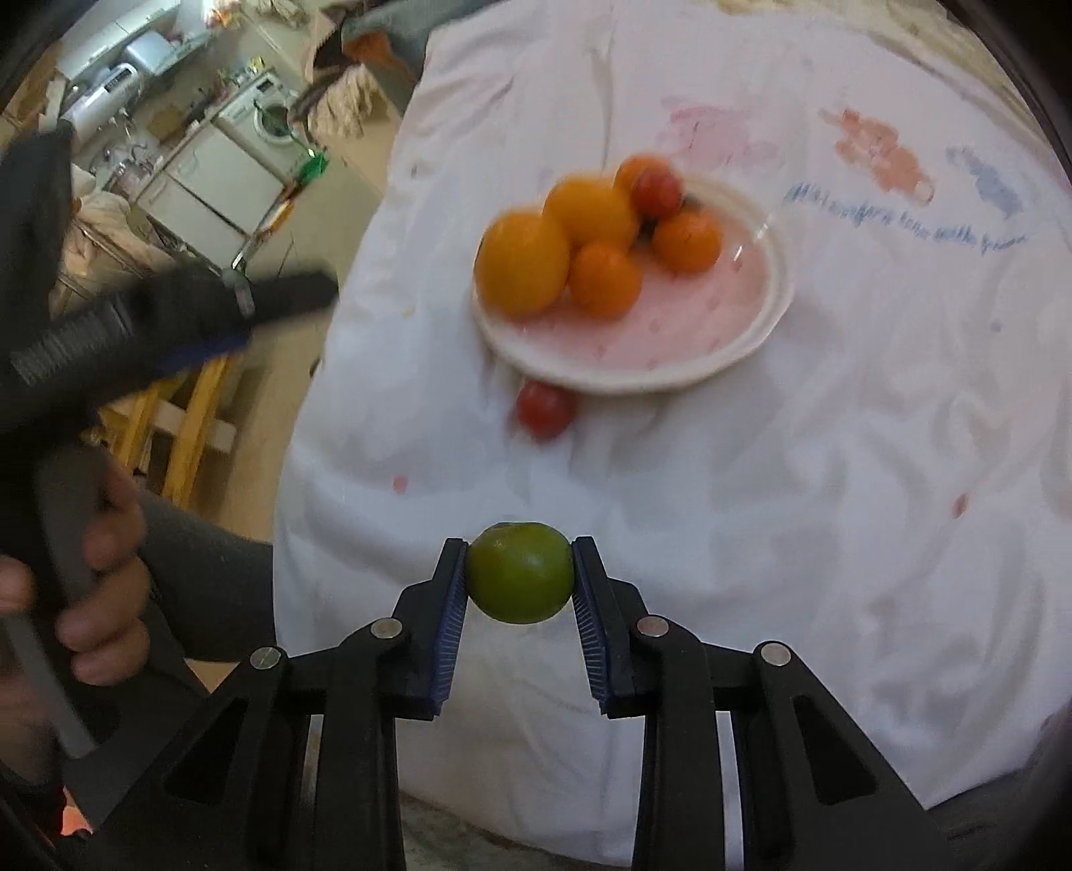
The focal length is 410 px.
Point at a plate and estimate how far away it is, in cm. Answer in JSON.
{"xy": [687, 327], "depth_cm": 21.9}
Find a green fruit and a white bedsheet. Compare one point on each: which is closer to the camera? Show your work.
Green fruit: at (519, 567), depth ≈ 10.6 cm
White bedsheet: at (861, 497), depth ≈ 14.4 cm
Comparison: 10.6 < 14.4
Answer: green fruit
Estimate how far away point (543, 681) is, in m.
0.17
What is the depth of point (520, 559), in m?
0.11
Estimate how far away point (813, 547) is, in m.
0.14
